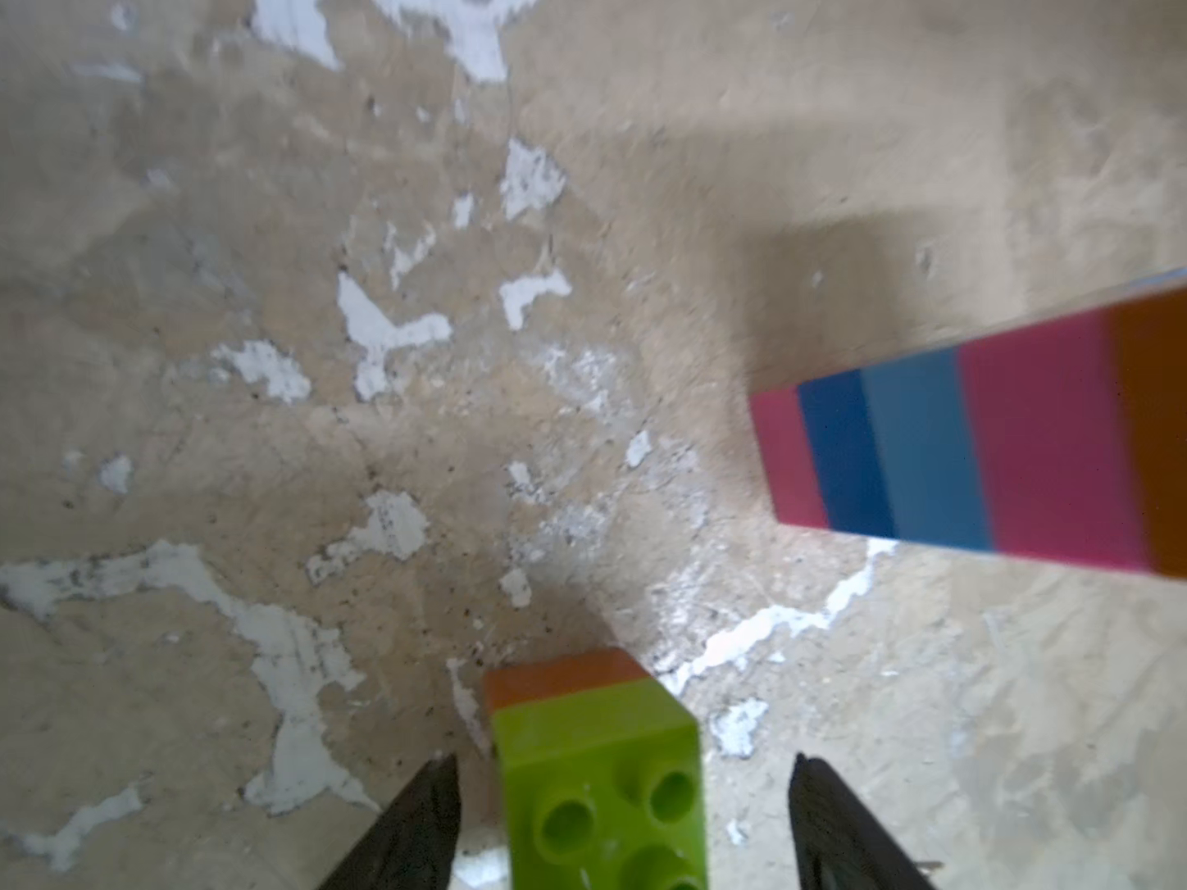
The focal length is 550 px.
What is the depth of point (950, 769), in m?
0.160
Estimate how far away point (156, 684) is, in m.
0.097
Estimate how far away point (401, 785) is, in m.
0.111
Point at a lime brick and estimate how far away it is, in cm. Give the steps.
Location: (602, 771)
Edges: (508, 838), (703, 817)
Size in pixels = √((703 − 508)² + (838 − 817)²) = 196 px
Actual size ≈ 3.0 cm
Depth = focal length × actual size / size in pixels = 550 × 3.0 / 196 = 8.4 cm
